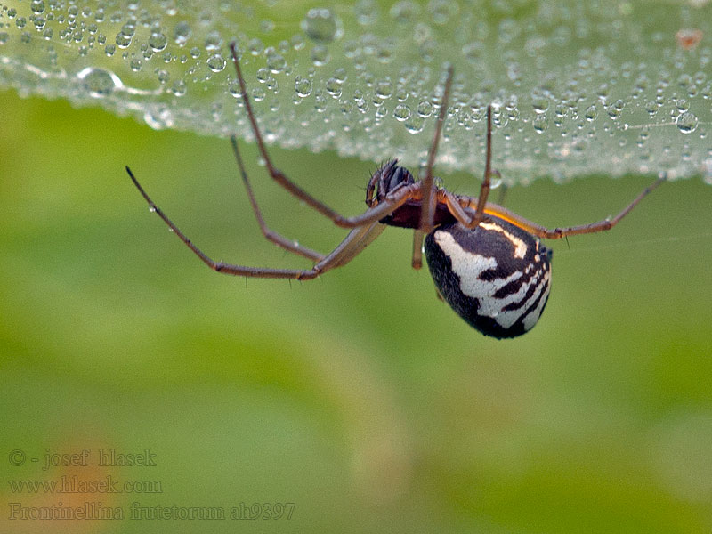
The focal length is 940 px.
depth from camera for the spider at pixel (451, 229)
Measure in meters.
0.022
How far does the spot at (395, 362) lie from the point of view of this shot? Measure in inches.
1.1
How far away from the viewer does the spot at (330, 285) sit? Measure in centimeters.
2.7
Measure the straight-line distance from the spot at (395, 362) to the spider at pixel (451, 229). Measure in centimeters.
0.6
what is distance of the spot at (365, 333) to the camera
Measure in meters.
0.027
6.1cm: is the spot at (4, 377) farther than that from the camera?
No
